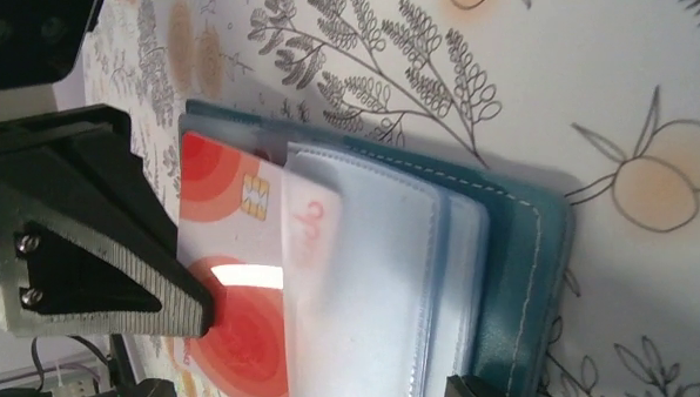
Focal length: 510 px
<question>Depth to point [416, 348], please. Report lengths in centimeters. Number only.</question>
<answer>9.8</answer>
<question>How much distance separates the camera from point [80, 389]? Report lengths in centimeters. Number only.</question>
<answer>51.4</answer>
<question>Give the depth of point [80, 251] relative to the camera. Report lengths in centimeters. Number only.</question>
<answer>16.7</answer>
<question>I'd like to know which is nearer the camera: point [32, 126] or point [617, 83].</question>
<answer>point [617, 83]</answer>
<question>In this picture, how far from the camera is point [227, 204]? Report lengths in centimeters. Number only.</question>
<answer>13.6</answer>
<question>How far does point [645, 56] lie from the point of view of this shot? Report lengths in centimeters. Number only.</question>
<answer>6.9</answer>
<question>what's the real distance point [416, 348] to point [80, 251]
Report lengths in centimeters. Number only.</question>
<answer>12.7</answer>
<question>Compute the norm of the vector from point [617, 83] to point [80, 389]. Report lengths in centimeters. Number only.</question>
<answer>59.4</answer>
